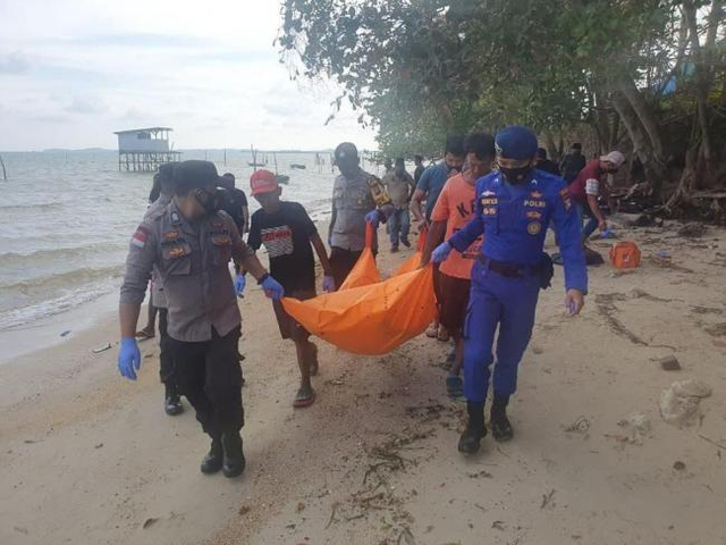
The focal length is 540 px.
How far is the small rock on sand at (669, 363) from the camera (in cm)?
383.8
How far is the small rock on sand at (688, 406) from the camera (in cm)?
330.5
